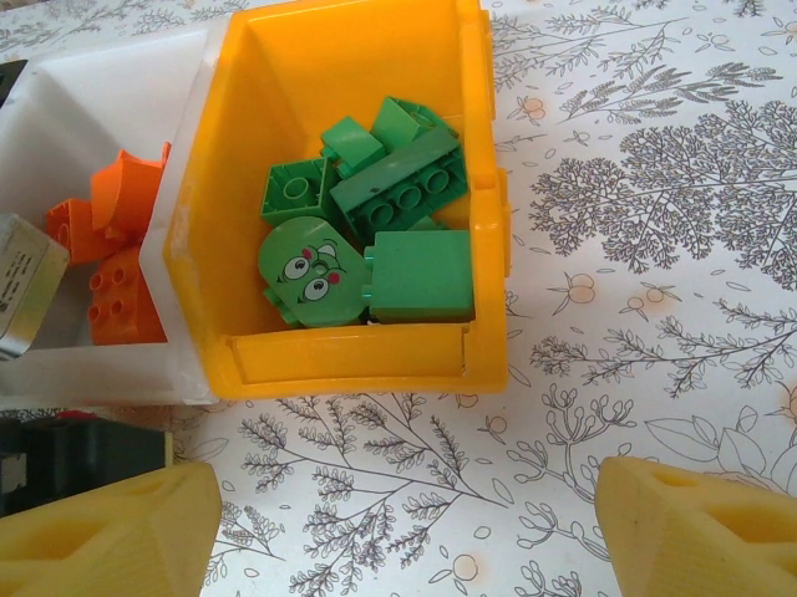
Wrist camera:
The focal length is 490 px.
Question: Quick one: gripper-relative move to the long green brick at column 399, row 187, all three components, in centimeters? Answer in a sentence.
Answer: The arm brings its fingertips to the long green brick at column 399, row 187 by translating the gripper 0.1 cm to the left, 2.2 cm up and 16.2 cm forward.

